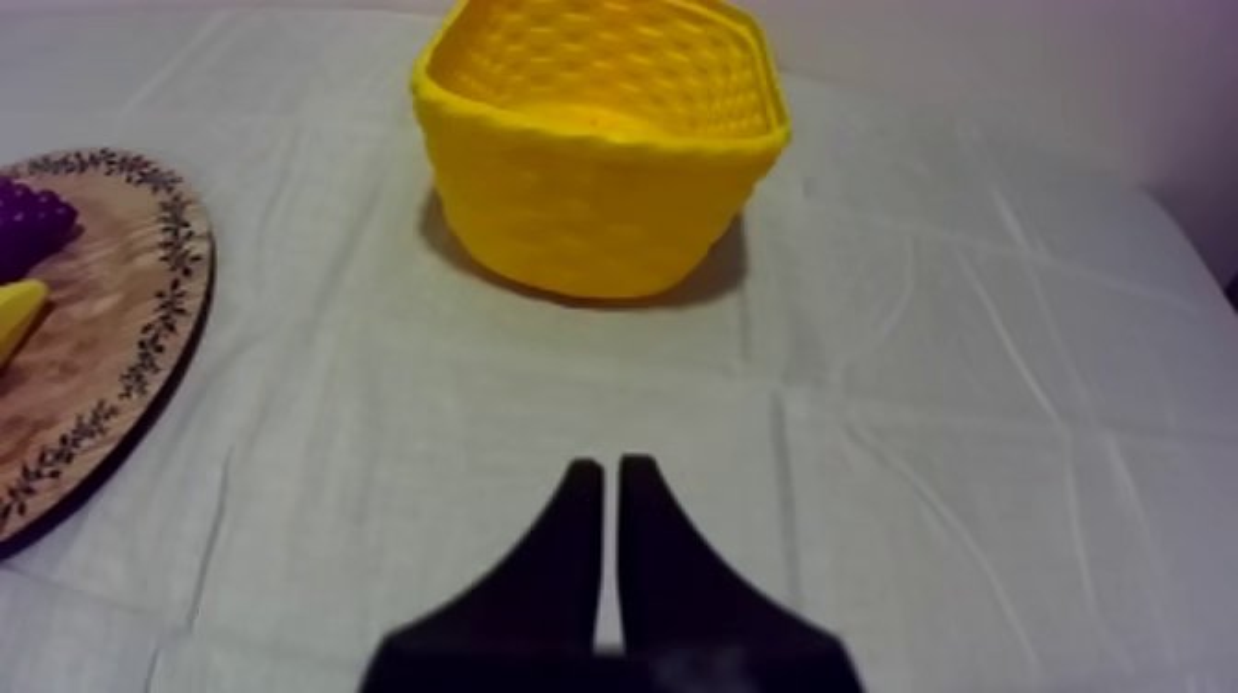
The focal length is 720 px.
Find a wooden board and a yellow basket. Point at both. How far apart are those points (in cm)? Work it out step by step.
Wooden board: pixel (93, 375), depth ≈ 26.7 cm
Yellow basket: pixel (599, 102), depth ≈ 48.3 cm
Difference across the image ≈ 29.7 cm
Depth difference = 48.3 − 26.7 = 21.6 cm
Distance = √(difference across the image² + depth difference²) = √(29.7² + 21.6²) = 36.7 cm
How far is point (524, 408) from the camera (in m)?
0.316
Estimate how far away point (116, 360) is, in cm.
27.3
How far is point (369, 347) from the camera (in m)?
0.321
